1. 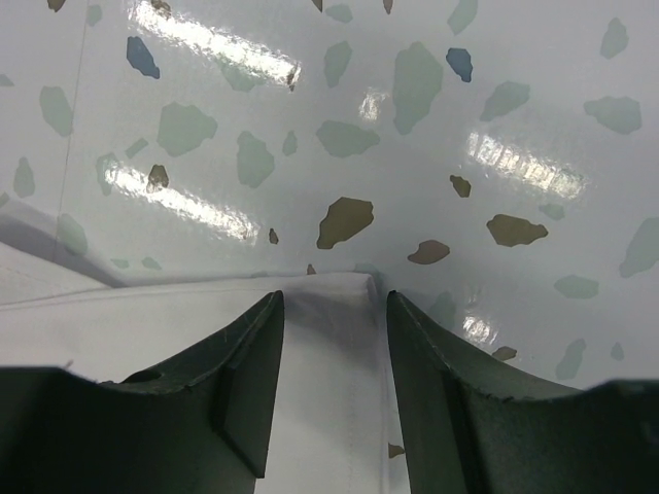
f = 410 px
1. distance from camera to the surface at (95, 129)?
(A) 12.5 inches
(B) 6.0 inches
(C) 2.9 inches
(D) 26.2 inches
(B)
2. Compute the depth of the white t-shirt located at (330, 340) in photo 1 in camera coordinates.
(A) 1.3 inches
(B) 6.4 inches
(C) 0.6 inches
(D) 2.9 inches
(B)
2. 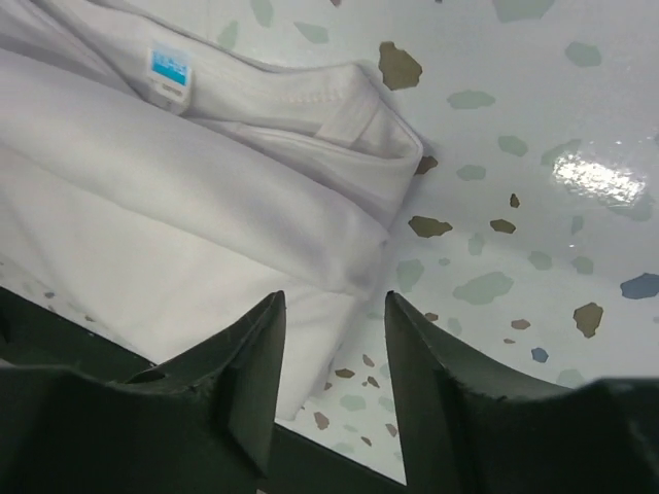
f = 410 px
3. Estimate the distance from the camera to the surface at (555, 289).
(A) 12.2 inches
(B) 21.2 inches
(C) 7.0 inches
(C)
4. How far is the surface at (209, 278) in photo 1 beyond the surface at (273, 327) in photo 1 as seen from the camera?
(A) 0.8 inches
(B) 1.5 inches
(B)
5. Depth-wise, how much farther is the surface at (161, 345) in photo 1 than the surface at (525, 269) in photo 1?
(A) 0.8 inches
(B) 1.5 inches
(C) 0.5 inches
(B)
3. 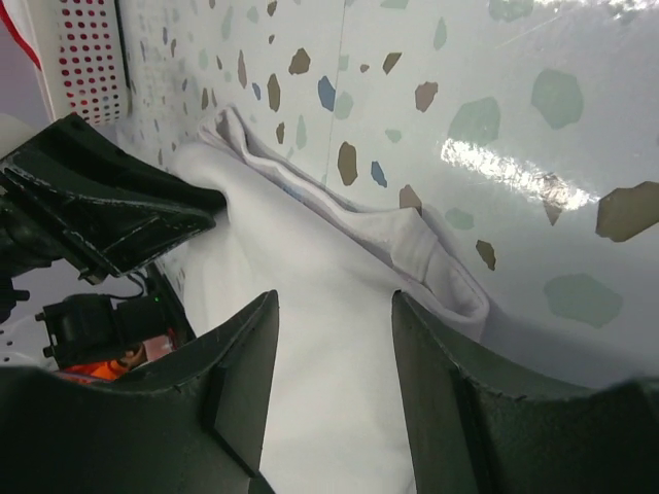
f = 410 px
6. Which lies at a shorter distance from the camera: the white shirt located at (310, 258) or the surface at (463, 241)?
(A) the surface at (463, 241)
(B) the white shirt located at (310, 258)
(A)
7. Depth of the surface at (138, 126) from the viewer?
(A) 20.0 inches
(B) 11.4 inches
(A)
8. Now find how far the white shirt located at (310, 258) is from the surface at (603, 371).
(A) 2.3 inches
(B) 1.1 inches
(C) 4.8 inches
(C)
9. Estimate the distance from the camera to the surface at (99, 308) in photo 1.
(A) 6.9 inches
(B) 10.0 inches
(A)
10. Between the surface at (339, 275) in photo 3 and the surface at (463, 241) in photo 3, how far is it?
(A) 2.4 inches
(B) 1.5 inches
(A)
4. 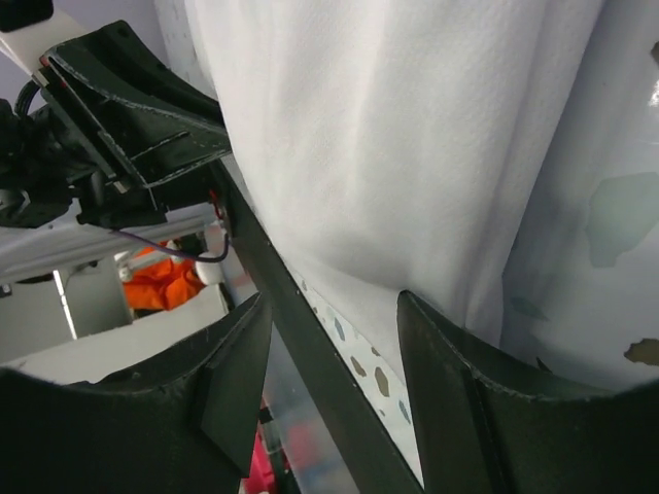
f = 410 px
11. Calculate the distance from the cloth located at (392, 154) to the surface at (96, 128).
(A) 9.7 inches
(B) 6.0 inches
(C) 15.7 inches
(A)
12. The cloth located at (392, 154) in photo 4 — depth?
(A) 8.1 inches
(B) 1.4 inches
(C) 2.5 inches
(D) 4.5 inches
(D)
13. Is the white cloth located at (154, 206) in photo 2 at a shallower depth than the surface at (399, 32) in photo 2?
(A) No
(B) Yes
(A)
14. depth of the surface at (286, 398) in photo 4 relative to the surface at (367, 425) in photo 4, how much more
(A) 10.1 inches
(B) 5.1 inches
(A)
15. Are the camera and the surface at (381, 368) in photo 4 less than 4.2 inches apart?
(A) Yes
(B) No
(B)
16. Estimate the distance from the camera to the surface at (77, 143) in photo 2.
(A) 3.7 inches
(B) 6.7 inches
(B)
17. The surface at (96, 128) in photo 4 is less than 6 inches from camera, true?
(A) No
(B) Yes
(A)
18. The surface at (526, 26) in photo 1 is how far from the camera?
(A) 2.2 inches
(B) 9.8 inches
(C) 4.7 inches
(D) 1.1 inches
(C)
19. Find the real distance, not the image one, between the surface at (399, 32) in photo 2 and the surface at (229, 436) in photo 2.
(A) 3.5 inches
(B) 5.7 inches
(B)
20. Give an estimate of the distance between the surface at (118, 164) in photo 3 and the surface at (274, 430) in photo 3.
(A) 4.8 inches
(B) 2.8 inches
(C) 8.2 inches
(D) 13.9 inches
(C)
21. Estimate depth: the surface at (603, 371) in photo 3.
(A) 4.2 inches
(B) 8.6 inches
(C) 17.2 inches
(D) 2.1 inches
(A)
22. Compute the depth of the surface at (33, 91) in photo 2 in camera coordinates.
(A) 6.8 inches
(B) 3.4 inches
(A)
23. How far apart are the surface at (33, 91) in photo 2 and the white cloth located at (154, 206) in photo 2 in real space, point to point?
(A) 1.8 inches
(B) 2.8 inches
(B)
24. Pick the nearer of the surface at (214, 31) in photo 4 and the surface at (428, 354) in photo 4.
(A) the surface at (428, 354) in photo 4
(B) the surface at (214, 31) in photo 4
(A)
